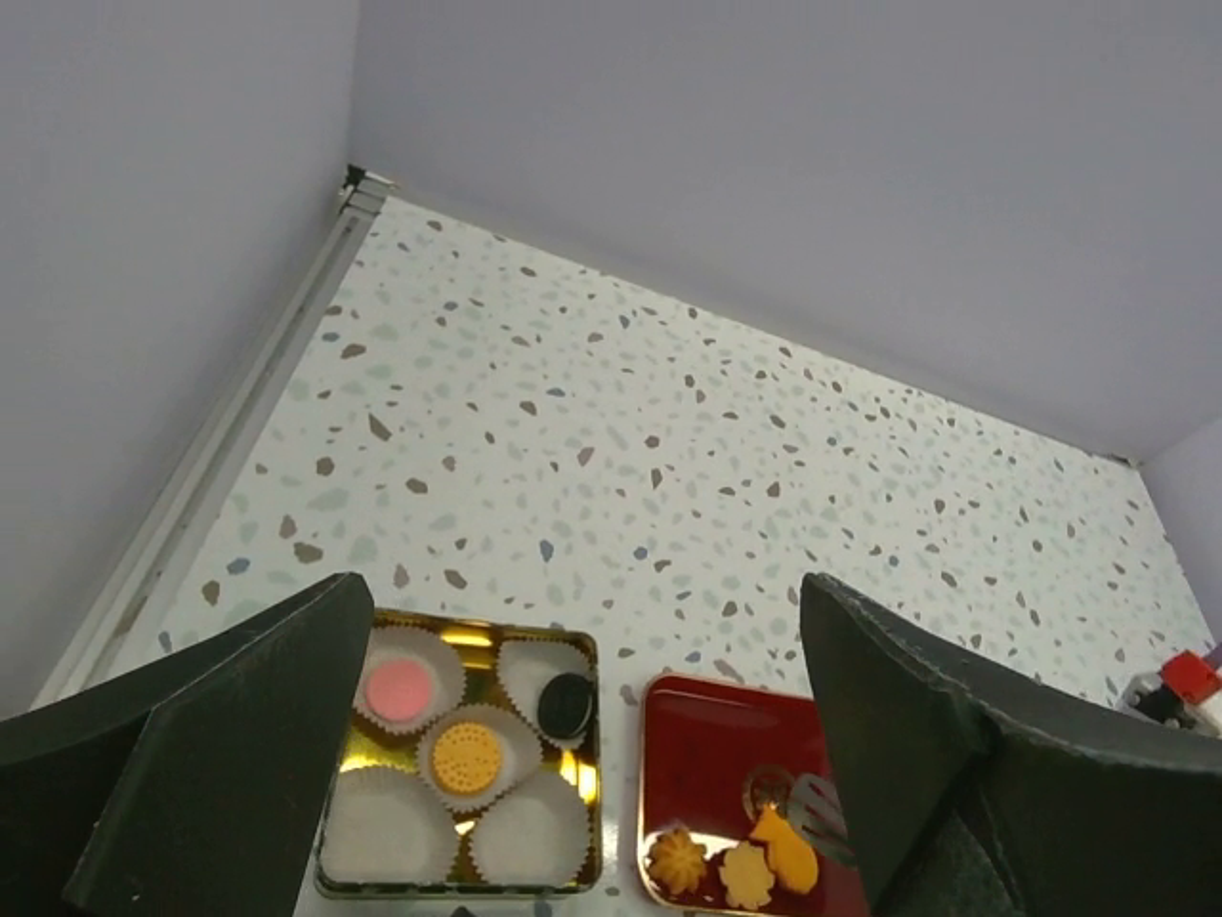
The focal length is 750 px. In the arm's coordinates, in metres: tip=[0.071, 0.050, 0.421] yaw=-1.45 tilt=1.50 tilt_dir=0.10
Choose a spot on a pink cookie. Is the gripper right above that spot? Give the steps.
Pink cookie: at (396, 686)
Where the gripper would land: (385, 880)
Offset right in the image ≈ -0.014 m
Offset up in the image ≈ 0.117 m
Image right, in the arm's axes = (cos(yaw), sin(yaw)) = (cos(-1.45), sin(-1.45)) = (0.121, -0.993)
Image up, in the arm's axes = (-sin(yaw), cos(yaw)) = (0.993, 0.121)
Move = offset right × image right + offset up × image up = -0.014 × (0.121, -0.993) + 0.117 × (0.993, 0.121) = (0.114, 0.028) m
Target = tip + move = (0.071, 0.050) + (0.114, 0.028) = (0.185, 0.078) m
Distance to move = √(0.114² + 0.028²) = 0.117 m
Lined up (within 0.02 m)? 0.117 ≥ 0.02, so no
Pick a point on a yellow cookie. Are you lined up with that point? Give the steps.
Yellow cookie: at (464, 753)
Where the gripper would land: (385, 880)
Offset right in the image ≈ 0.039 m
Offset up in the image ≈ 0.081 m
Image right, in the arm's axes = (cos(yaw), sin(yaw)) = (cos(-1.45), sin(-1.45)) = (0.121, -0.993)
Image up, in the arm's axes = (-sin(yaw), cos(yaw)) = (0.993, 0.121)
Move = offset right × image right + offset up × image up = 0.039 × (0.121, -0.993) + 0.081 × (0.993, 0.121) = (0.085, -0.029) m
Target = tip + move = (0.071, 0.050) + (0.085, -0.029) = (0.156, 0.021) m
Distance to move = √(0.085² + (-0.029)²) = 0.090 m
Lined up (within 0.02 m)? 0.090 ≥ 0.02, so no
